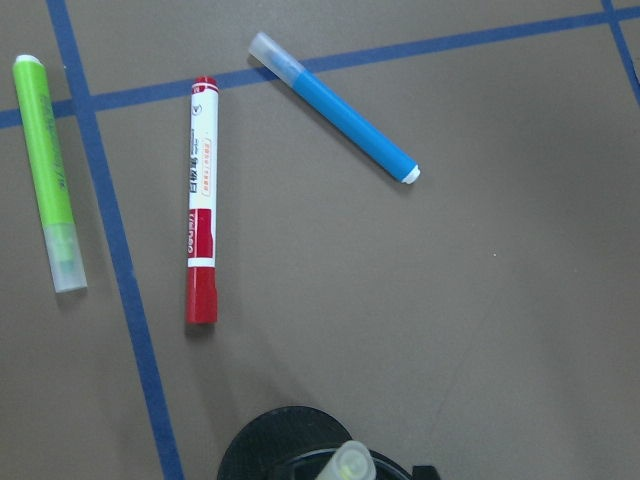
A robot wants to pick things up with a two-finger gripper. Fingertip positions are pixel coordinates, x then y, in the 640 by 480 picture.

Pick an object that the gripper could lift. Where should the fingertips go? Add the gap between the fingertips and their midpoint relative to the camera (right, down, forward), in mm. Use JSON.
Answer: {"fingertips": [[13, 179], [86, 167]], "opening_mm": 38, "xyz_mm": [-149, -38, 257]}

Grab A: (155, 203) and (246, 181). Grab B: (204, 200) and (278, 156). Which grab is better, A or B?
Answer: A

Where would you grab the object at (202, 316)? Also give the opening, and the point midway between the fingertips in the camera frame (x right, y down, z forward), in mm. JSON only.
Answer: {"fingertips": [[170, 197], [234, 199]], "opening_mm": 36, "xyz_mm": [-69, -26, 272]}

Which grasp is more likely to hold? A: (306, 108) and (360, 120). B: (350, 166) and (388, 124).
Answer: B

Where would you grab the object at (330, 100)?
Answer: [[316, 134], [350, 95]]

